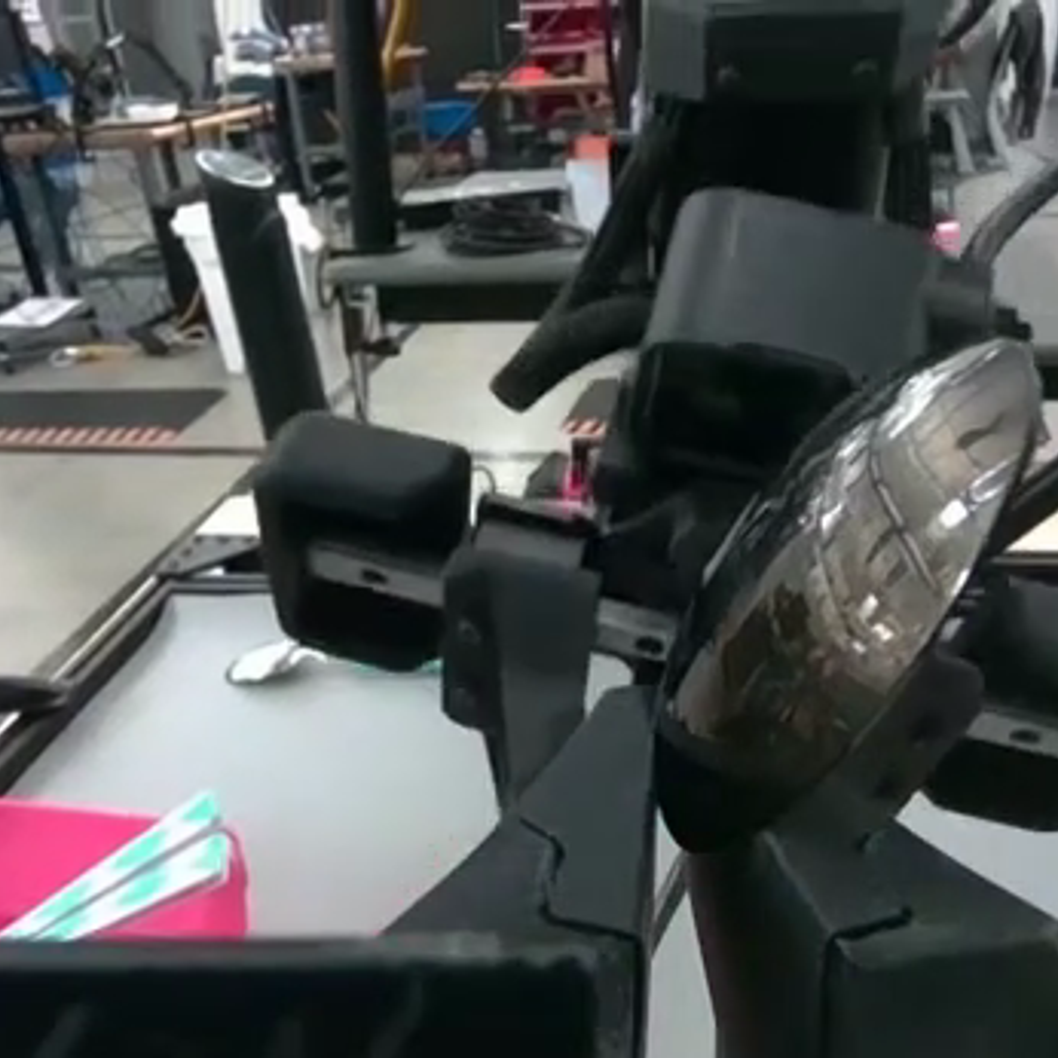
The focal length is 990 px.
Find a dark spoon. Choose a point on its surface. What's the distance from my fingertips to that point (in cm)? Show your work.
Where the fingertips would meet: at (669, 732), depth ≈ 11.0 cm
Dark spoon: at (860, 582), depth ≈ 7.6 cm
Ahead = object depth - fingertip depth = 7.6 - 11.0 = -3.4 cm
Right of the fingertips ≈ 1.2 cm
Down from the fingertips ≈ -1.7 cm
Distance = √(ahead² + right² + down²) = √((-3.4)² + 1.2² + (-1.7)²) = 4.0 cm
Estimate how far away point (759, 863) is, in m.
0.072
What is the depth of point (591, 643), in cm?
18.7
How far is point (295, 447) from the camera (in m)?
0.198
